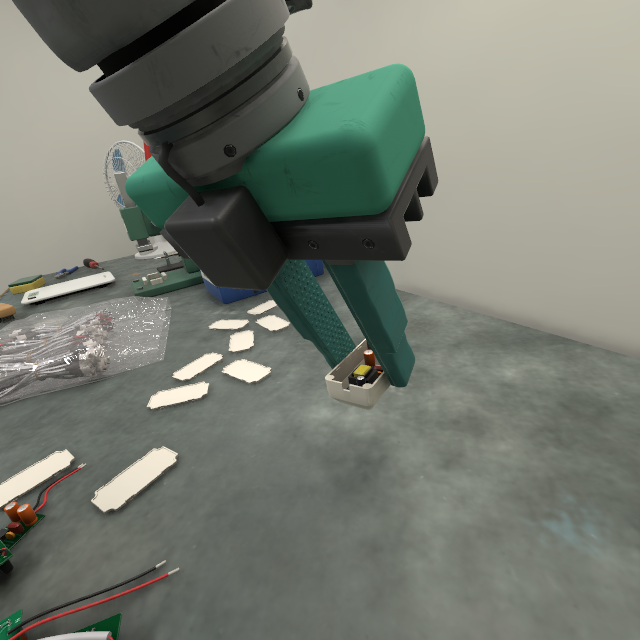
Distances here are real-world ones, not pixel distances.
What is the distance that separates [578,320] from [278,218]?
413mm

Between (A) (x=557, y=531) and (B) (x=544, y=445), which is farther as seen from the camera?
(B) (x=544, y=445)

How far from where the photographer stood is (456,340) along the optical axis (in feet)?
1.447

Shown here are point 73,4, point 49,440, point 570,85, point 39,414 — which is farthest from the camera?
point 39,414

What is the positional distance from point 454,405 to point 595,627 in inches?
6.85

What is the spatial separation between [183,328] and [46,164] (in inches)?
70.52

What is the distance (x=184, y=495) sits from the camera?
28.2 centimetres

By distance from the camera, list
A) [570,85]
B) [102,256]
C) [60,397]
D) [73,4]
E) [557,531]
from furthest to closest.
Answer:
[102,256]
[60,397]
[570,85]
[557,531]
[73,4]

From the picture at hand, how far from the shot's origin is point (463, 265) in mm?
525

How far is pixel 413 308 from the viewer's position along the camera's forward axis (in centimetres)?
55.1

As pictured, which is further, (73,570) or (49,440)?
(49,440)

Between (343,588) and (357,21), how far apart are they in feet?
2.279

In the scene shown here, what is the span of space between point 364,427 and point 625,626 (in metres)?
0.190

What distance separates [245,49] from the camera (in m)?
0.102

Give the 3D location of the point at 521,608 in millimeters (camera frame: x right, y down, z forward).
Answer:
(101, 144, 182)

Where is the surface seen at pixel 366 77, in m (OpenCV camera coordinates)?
(0.015, -0.080, 0.120)

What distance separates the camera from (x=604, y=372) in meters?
0.343

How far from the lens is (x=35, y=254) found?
6.107ft

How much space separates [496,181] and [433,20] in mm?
212

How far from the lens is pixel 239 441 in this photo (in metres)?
0.330

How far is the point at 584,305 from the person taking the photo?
400mm

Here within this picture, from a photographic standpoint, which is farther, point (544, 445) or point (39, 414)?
point (39, 414)

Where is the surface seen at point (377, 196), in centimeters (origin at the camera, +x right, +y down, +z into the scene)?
(1.7, -3.8, 11.1)
